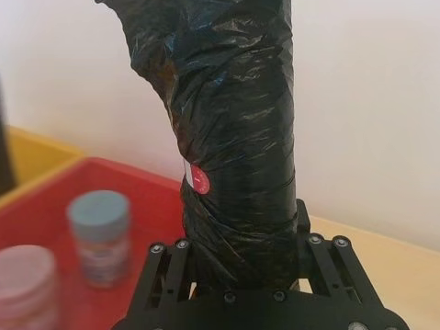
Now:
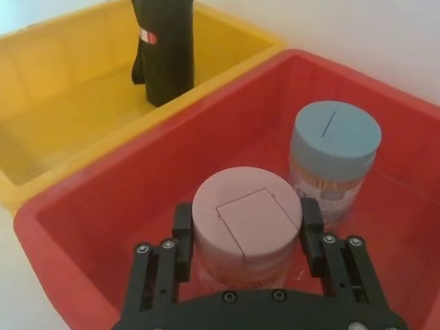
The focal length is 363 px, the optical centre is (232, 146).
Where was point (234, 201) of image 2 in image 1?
[9, 263]
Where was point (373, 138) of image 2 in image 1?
[121, 210]
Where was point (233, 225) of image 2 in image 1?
[5, 276]
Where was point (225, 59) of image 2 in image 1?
[46, 169]
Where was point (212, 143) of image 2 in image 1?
[24, 234]
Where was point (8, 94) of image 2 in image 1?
out of view
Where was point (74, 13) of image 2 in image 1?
out of view
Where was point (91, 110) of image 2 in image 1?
out of view
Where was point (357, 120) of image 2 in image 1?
[113, 201]
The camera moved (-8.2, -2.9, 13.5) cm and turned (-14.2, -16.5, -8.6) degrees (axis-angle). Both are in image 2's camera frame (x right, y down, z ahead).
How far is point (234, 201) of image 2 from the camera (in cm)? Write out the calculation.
Same point in image 1: (9, 263)
Lens distortion: small
Without the rotation = (9, 263) rotated by (14.2, 16.5, 8.6) degrees = (133, 139)
Disparity in x = 133 - 234 = -101 px
Pixels from centre = 133 - 232 = -99 px
Depth = (focal length * move right - pixels from centre * move ahead) / disparity = (363 * (-8.2) - (-99) * 13.5) / (-101) = (-2976.6 - (-1336.5)) / (-101) = -1640.1 / (-101) = 16.2 cm
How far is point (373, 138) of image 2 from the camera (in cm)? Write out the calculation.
Same point in image 1: (121, 210)
Lens distortion: small
Without the rotation = (121, 210) rotated by (14.2, 16.5, 8.6) degrees = (228, 110)
Disparity in x = 228 - 373 = -145 px
Pixels from centre = 228 - 232 = -4 px
Depth = (focal length * move right - pixels from centre * move ahead) / disparity = (363 * (-8.2) - (-4) * 13.5) / (-145) = (-2976.6 - (-54)) / (-145) = -2922.6 / (-145) = 20.2 cm
